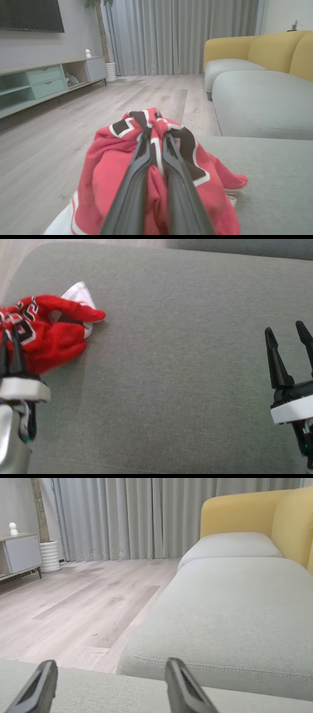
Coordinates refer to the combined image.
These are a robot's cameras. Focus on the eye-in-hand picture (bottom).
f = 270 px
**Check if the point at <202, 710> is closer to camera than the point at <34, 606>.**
Yep.

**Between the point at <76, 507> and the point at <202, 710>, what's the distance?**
4.18 m.

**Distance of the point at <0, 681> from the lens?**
0.43 m.

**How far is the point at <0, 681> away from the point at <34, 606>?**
1.78 m.

